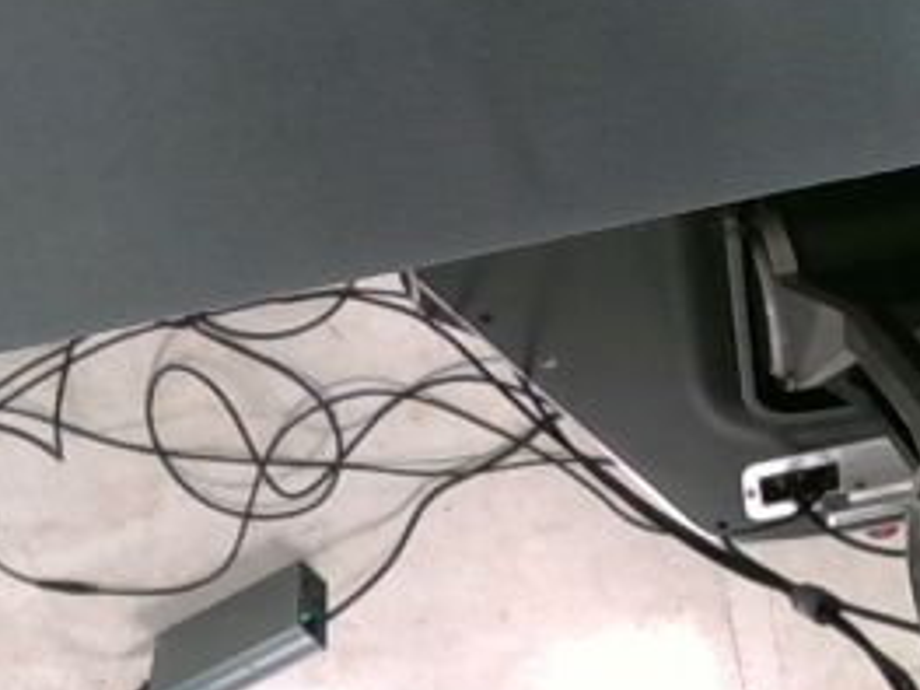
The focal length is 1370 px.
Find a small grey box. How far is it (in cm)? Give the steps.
Location: (243, 649)
Opposite edges: (143, 688), (328, 595)
Span in pixels = √((328 − 143)² + (688 − 595)²) = 207 px
Actual span ≈ 20.7 cm
Depth = focal length × actual span / span in pixels = 1370 × 20.7 / 207 = 137.0 cm
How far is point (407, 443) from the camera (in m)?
1.241
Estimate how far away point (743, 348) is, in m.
0.866
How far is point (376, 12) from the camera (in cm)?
20.8
